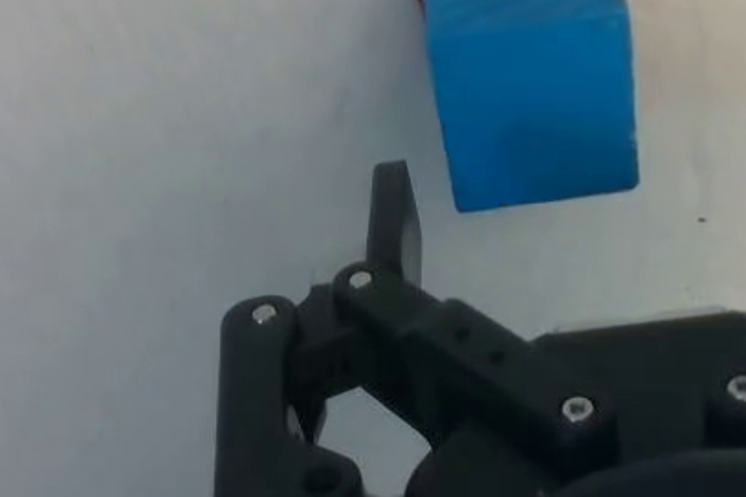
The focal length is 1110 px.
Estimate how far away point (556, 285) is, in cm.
42.4
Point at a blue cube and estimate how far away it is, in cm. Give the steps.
Location: (528, 28)
Opposite edges: (435, 91), (631, 64)
Size in pixels = √((631 − 435)² + (91 − 64)²) = 198 px
Physical size ≈ 4.8 cm
Distance = focal length × physical size / size in pixels = 1110 × 4.8 / 198 = 26.9 cm
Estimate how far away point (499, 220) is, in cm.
40.6
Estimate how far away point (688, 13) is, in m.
0.361
